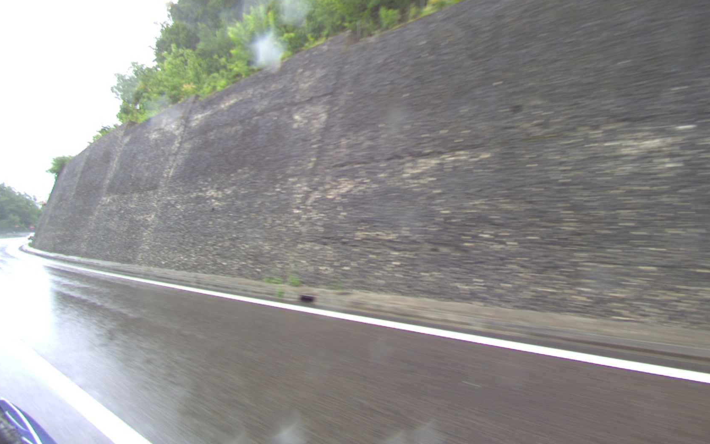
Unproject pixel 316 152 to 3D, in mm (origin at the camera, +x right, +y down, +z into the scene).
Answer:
(-999, -1795, 11214)

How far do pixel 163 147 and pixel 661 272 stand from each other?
1961 centimetres

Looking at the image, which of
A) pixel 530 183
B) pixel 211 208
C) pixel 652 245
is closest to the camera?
pixel 652 245

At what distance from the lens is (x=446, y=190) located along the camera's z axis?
26.6ft

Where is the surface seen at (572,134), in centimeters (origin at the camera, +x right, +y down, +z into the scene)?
(358, -139, 682)

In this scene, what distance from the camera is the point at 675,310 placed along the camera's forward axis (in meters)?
5.27

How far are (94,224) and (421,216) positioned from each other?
74.0 ft

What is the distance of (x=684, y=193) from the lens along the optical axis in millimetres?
5521

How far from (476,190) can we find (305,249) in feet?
15.0

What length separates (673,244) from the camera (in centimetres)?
549

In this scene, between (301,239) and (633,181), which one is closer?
(633,181)

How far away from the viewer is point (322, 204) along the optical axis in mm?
10441

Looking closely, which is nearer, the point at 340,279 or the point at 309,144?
the point at 340,279

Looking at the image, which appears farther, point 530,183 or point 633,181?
point 530,183

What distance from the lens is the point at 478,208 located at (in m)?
7.55

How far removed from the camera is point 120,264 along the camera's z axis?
1895 centimetres

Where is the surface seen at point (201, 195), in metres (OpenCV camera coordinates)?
(-5.49, -0.91, 15.31)

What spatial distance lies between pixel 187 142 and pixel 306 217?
9736mm

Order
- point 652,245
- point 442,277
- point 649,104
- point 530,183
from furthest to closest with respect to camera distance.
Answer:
point 442,277 > point 530,183 > point 649,104 > point 652,245

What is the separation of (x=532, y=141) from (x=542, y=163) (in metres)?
0.47

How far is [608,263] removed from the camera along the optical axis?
5937 mm

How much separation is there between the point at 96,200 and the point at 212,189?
1488cm

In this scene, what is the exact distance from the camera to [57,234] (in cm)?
3154
